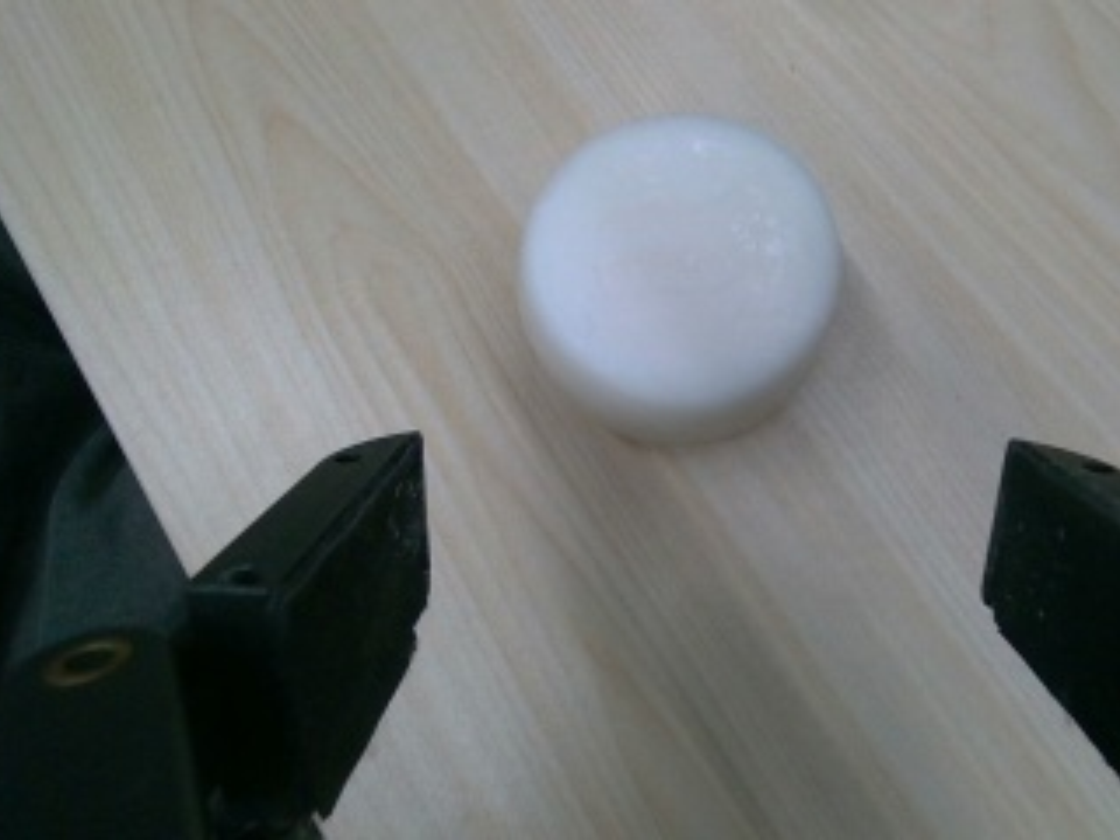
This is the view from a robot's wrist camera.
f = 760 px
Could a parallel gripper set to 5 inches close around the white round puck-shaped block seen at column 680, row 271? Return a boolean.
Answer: True
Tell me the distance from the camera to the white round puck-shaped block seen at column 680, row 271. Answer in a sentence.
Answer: Seen from the camera, the white round puck-shaped block seen at column 680, row 271 lies at a depth of 5.7 inches.
